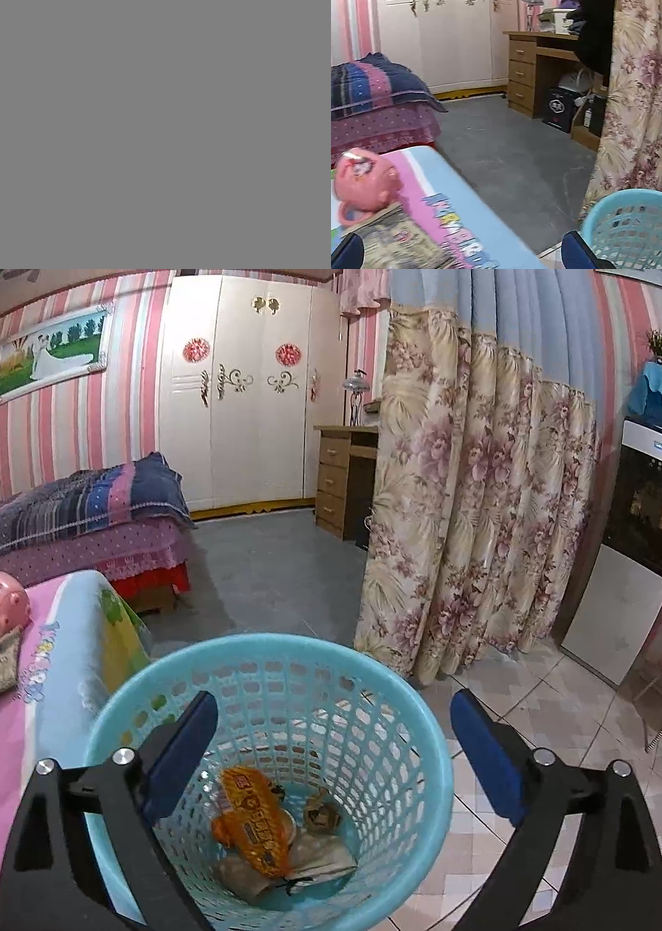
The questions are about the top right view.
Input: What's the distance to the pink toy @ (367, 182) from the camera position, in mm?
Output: Roughly 248 millimetres
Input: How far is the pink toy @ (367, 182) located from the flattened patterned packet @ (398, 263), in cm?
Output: Roughly 10.5 centimetres
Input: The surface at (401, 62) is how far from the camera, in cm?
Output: Roughly 216.4 centimetres
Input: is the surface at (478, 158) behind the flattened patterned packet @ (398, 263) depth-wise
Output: Yes
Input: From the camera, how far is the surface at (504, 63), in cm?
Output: Roughly 279.6 centimetres
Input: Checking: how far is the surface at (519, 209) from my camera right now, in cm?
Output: Roughly 103.9 centimetres
